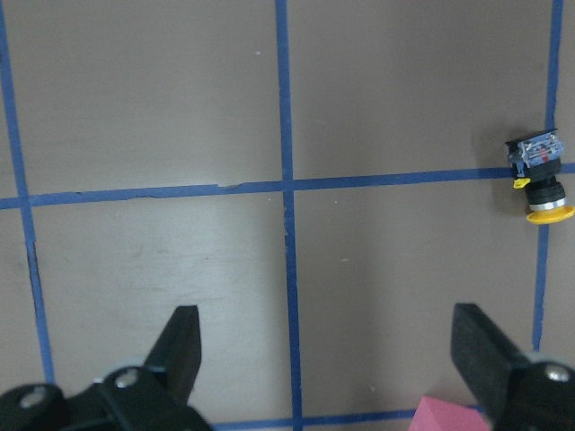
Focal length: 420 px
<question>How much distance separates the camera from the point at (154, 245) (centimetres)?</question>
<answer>~38.5 centimetres</answer>
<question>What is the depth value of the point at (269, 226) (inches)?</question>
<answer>~15.2 inches</answer>
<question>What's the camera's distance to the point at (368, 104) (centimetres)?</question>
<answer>~37.0 centimetres</answer>
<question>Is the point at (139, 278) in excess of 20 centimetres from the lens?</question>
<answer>yes</answer>
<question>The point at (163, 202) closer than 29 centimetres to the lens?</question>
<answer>no</answer>
